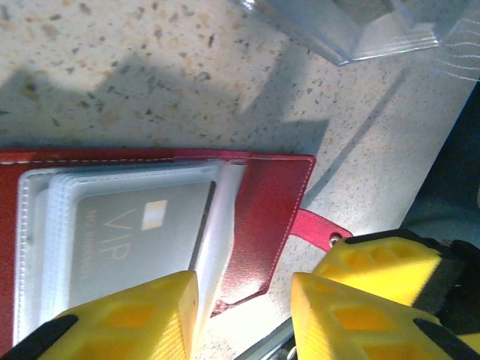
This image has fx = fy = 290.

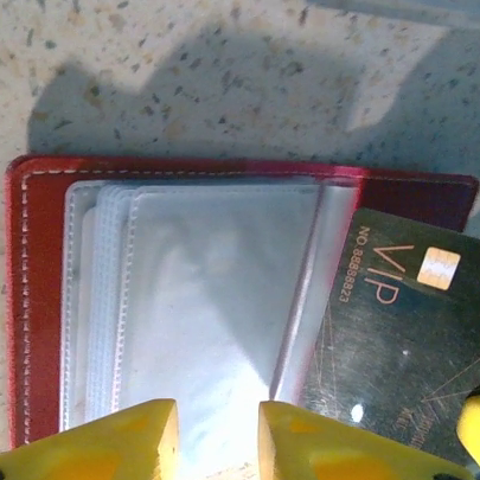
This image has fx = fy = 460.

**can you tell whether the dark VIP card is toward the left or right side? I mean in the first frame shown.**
Left.

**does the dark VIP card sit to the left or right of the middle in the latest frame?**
Right.

